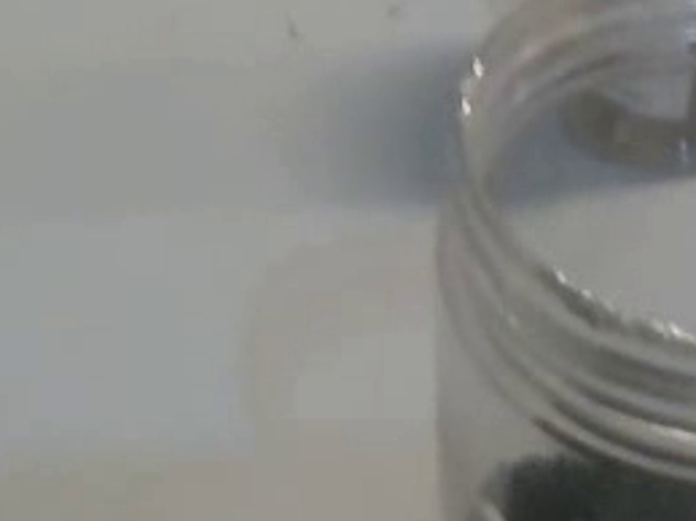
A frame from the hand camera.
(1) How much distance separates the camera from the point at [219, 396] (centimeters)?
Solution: The depth is 36.7cm.
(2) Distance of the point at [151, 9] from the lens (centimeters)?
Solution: Around 46.6cm.
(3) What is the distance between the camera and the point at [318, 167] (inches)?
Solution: It's roughly 16.5in from the lens.
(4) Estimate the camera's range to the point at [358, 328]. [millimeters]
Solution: It's 381mm away.
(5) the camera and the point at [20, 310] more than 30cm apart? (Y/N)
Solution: Y
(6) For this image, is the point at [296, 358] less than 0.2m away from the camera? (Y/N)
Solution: N
